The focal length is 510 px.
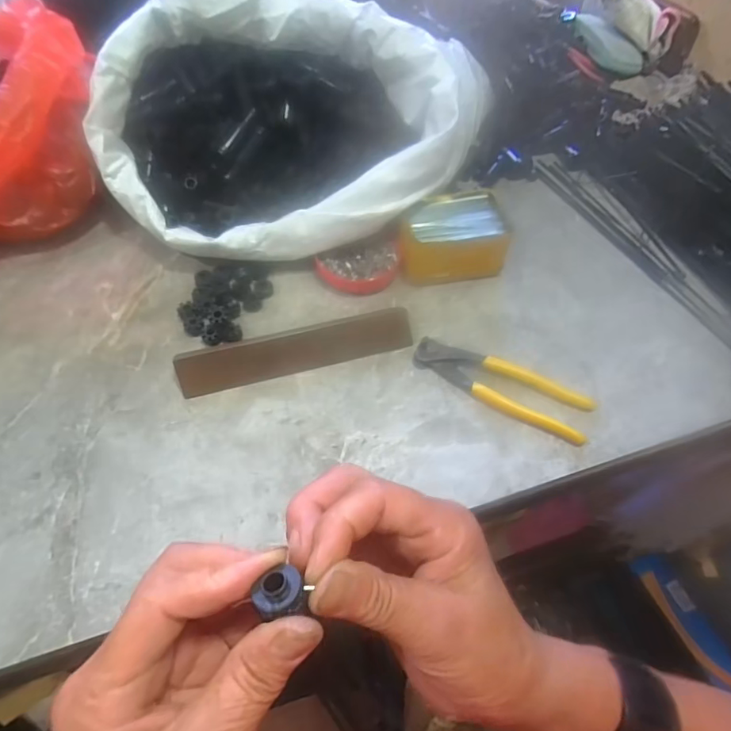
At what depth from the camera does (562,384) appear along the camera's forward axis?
0.481 meters

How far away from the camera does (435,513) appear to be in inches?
8.74

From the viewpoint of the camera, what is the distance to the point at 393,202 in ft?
1.671

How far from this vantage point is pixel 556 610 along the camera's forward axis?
1.080 m

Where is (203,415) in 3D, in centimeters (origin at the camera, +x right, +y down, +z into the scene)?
(-14.1, 4.3, 44.1)

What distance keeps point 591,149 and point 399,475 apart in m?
0.535

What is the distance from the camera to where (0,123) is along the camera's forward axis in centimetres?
45.9

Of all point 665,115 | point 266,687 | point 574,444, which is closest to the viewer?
point 266,687

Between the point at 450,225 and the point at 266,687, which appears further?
the point at 450,225

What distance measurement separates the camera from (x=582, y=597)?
1089 millimetres

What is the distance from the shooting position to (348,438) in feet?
1.430

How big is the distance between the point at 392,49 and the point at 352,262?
0.213m

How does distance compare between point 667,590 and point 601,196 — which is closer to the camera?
point 601,196

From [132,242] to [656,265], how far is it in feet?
1.938

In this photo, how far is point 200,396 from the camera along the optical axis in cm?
45.1

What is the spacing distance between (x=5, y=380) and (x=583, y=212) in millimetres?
654

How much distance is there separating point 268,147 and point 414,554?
1.547ft

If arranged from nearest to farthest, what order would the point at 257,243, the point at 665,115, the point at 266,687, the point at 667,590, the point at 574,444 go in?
the point at 266,687
the point at 574,444
the point at 257,243
the point at 665,115
the point at 667,590

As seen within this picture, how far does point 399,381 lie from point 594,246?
1.009 ft

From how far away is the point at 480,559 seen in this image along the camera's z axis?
0.224 metres

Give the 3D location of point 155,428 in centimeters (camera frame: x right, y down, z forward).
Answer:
(-17.9, 5.4, 43.1)

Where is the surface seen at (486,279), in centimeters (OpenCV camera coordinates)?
(13.2, -9.4, 55.1)
